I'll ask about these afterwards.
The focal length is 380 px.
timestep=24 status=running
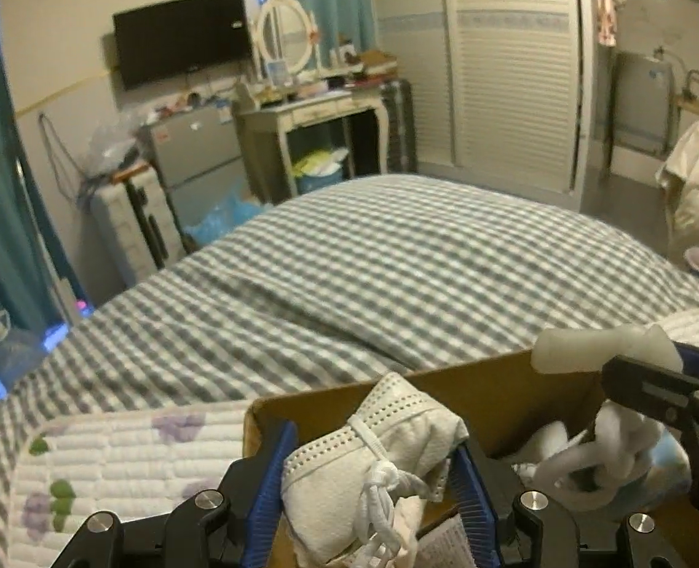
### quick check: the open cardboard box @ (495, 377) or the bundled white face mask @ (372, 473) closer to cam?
The bundled white face mask.

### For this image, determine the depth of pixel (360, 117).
7.2ft.

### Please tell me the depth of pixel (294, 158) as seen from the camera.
6.5ft.

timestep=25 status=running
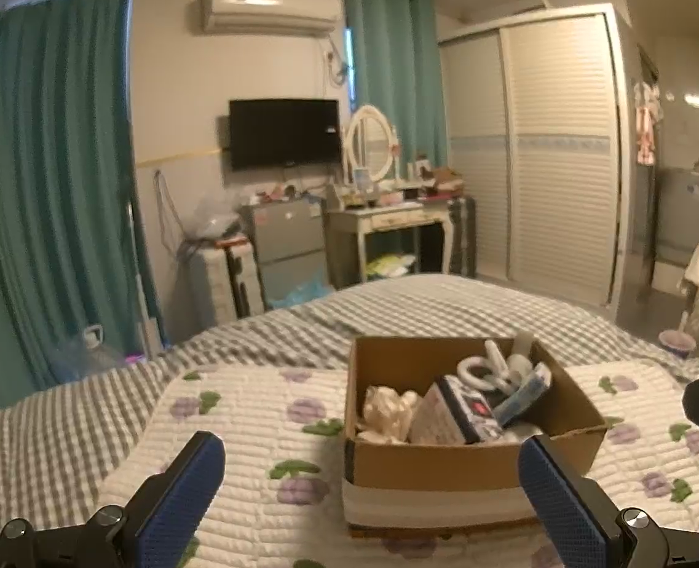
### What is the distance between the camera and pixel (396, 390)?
1.3ft.

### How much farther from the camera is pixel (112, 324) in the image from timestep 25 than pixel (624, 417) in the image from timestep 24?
5.7ft.

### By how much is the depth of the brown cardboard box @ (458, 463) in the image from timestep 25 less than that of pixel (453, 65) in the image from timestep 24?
5.9ft.

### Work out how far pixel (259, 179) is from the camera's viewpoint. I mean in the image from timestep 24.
6.5ft.

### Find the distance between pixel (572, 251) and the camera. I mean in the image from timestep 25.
7.0ft.

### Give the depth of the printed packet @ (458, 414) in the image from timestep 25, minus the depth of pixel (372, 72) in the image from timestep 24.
-5.5ft.

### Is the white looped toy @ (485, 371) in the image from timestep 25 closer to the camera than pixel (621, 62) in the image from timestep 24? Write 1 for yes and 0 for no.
1

